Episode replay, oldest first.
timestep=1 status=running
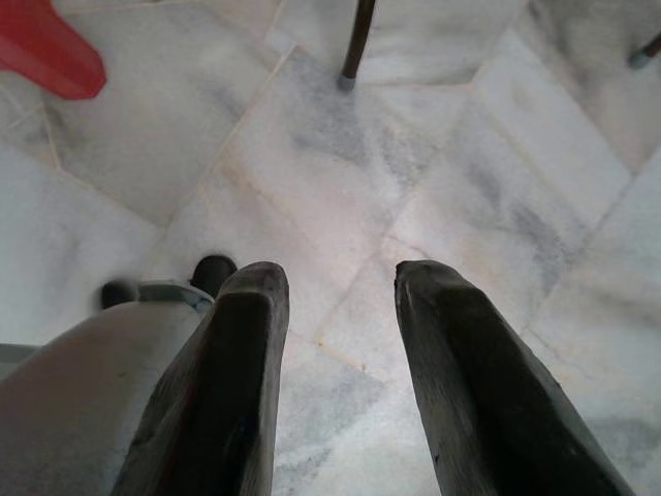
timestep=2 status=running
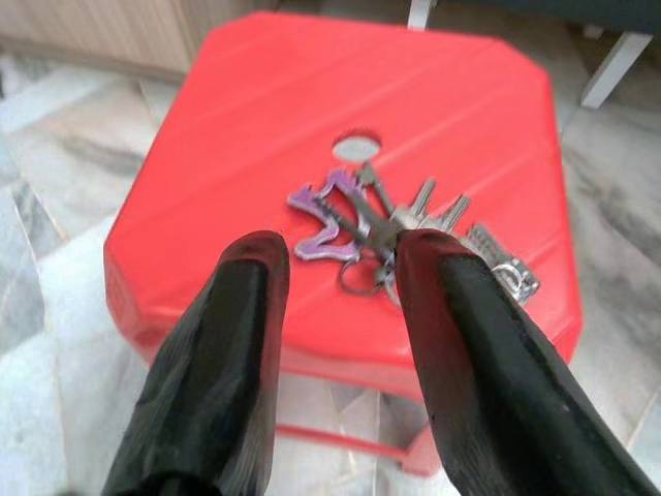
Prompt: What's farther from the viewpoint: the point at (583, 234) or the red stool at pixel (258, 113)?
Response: The point at (583, 234)

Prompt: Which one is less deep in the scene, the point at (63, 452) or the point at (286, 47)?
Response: The point at (286, 47)

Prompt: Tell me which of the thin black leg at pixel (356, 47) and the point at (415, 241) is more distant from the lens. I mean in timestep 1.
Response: The point at (415, 241)

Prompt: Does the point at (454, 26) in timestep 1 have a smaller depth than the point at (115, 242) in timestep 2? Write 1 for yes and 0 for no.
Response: 0

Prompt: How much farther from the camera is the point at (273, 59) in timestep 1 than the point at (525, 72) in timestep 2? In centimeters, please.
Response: 33.3 cm

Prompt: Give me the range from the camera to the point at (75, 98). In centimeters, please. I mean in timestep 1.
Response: 57.4 cm

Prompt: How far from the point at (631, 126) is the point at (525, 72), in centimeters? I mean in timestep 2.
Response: 78.0 cm

